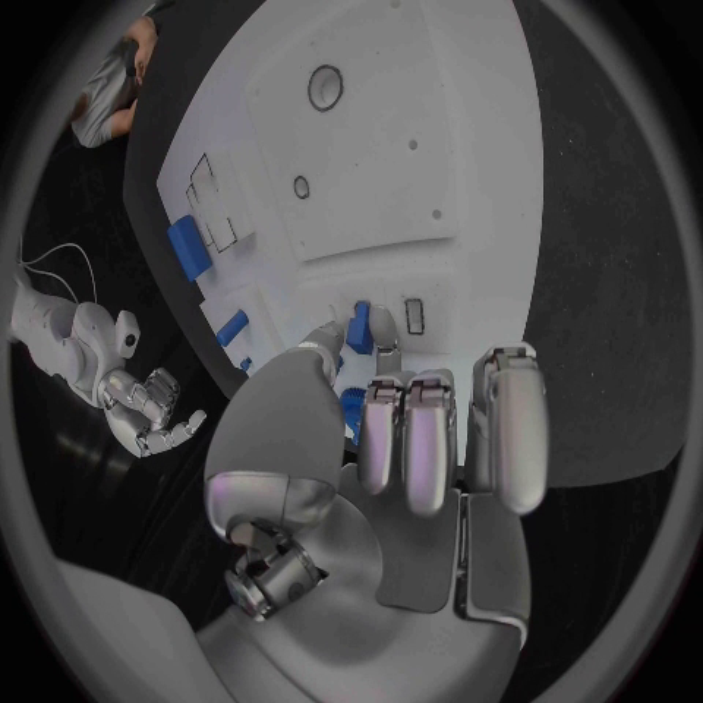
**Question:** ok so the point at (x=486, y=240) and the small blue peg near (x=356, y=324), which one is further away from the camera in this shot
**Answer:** The small blue peg near (x=356, y=324).

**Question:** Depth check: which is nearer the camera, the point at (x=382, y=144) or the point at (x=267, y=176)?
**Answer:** The point at (x=382, y=144).

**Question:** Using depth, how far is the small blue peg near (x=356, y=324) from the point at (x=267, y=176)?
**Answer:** 10.8 cm.

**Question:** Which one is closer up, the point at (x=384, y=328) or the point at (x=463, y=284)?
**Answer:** The point at (x=463, y=284).

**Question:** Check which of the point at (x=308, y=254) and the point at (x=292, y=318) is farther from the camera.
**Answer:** The point at (x=292, y=318).

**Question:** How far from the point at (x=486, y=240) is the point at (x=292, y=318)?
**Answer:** 16.6 cm.

